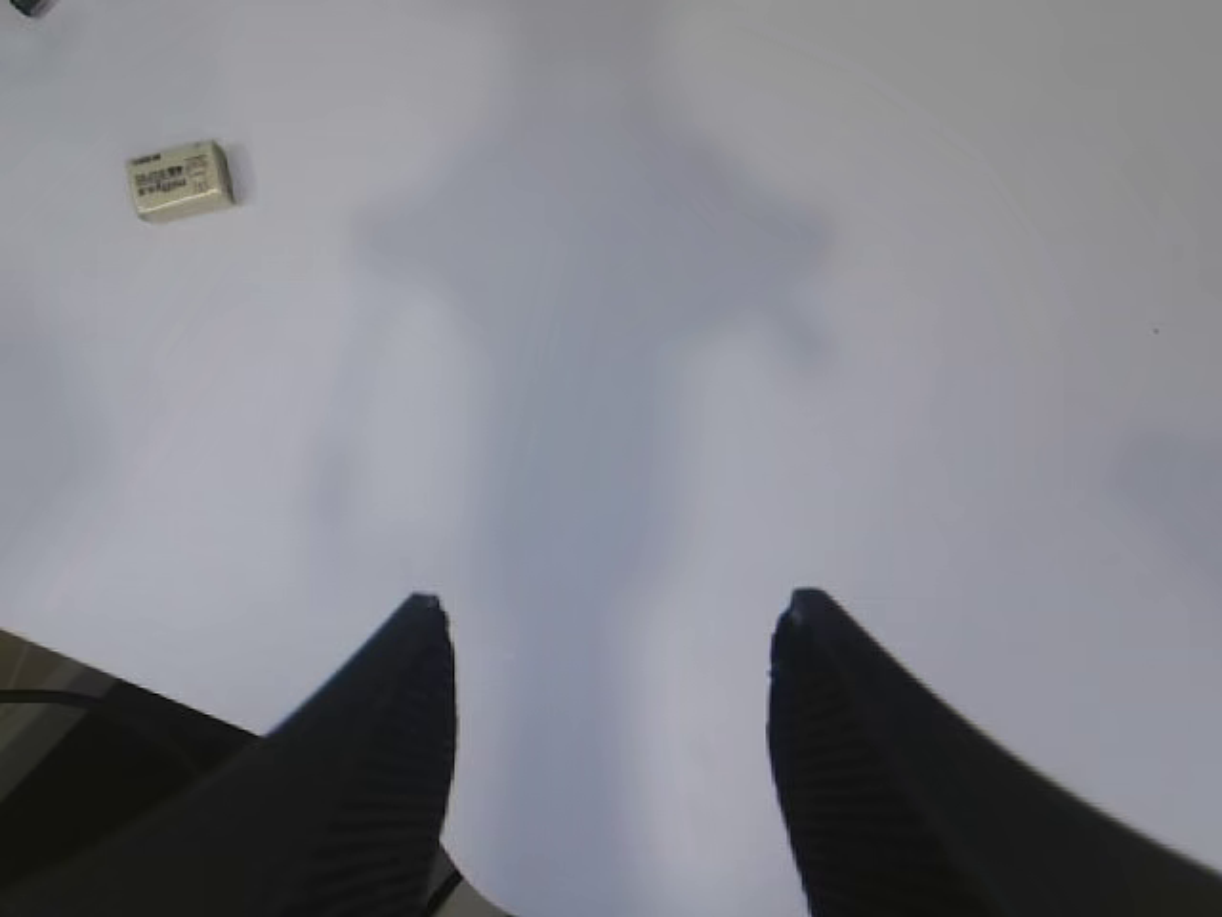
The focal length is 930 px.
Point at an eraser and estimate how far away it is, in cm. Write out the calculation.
Pixel: (182, 182)
Endpoints: (128, 194), (230, 171)
Apparent span = sqrt((230 - 128)^2 + (194 - 171)^2) = 105 px
Physical span: about 3.7 cm
Distance from the camera = focal length * physical span / apparent span = 930 * 3.7 / 105 = 32.8 cm
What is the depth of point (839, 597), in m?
0.336
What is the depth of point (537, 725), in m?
0.340
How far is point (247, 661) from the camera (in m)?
0.346
